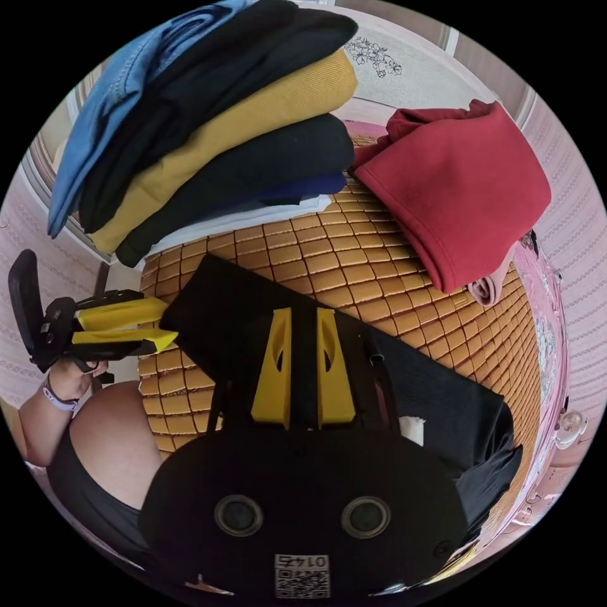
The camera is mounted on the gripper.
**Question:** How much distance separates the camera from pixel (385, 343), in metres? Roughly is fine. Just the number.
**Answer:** 0.16

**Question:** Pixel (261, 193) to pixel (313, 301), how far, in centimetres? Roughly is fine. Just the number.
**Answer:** 13

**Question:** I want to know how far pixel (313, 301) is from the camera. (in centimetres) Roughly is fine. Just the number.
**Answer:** 18

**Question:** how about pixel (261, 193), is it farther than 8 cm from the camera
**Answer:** Yes

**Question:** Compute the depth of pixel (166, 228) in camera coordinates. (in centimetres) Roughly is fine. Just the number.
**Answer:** 16

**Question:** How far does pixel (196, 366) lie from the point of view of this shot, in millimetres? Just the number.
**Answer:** 152

